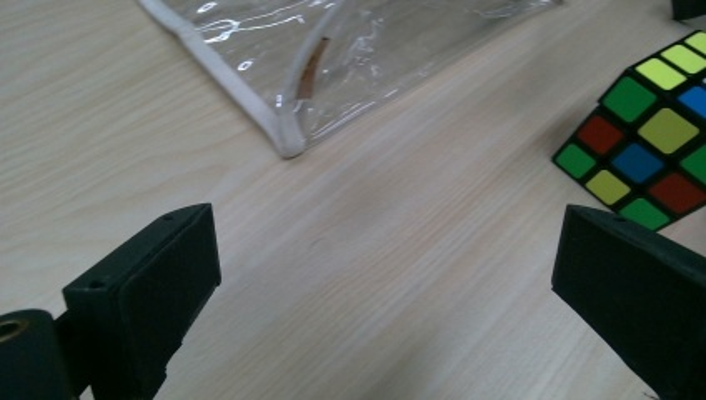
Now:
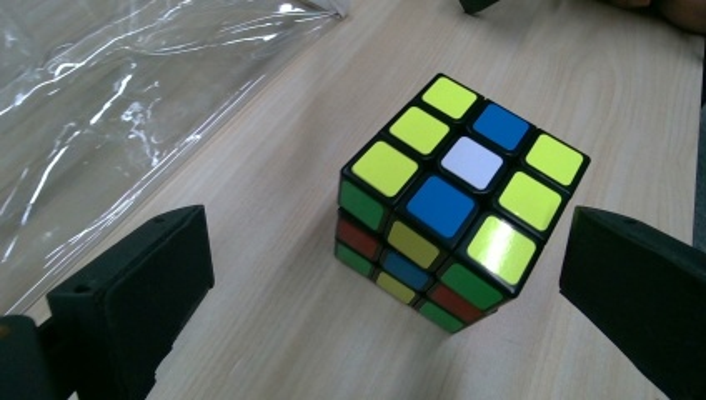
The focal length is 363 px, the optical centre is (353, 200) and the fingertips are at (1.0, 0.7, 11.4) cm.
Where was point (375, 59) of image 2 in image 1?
[588, 38]
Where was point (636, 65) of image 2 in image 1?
out of view
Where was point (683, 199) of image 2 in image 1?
out of view
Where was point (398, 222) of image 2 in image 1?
[666, 109]
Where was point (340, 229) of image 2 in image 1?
[583, 128]
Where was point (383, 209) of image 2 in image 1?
[655, 99]
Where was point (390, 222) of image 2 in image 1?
[654, 111]
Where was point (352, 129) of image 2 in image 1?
[567, 81]
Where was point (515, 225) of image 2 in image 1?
out of view
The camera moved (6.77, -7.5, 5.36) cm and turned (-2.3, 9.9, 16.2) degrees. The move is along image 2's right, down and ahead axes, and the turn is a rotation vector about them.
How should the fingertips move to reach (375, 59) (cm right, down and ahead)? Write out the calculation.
In image 1: (588, 38)
Lens distortion: small
Without the rotation = (588, 38) rotated by (2.3, -9.9, -16.2) degrees = (461, -14)
Disparity in x = 461 − 375 = 86 px
Pixels from centre = 461 − 353 = 108 px
Depth = (focal length × move right − pixels from centre × move ahead) / disparity = (363 × 6.77 − 108 × 5.36) / 86 = (2457.51 − 578.88) / 86 = 1878.63 / 86 = 21.8 cm
Right of the camera = (x − centre x) × depth / focal length = (375 − 353) × 21.8 / 363 = 1.3 cm
Down from the camera = (y − centre y) × depth / focal length = (59 − 200) × 21.8 / 363 = -8.5 cm
Offset = (right, down, depth) − fingertips = (1.3, -8.5, 21.8) − (1.0, 0.7, 11.4) = (0.3, -9.2, 10.4) cm
Between the fingers? no
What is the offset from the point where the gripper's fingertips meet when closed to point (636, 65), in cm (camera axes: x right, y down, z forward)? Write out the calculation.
In image 1: out of view, so can't triangulate
Estimated depth ≈ 22.9 cm
Right of the camera ≈ 18.1 cm
Down from the camera ≈ -8.6 cm
Offset = (right, down, depth) − fingertips = (18.1, -8.6, 22.9) − (1.0, 0.7, 11.4) = (17.1, -9.3, 11.5) cm
Between the fingers? no
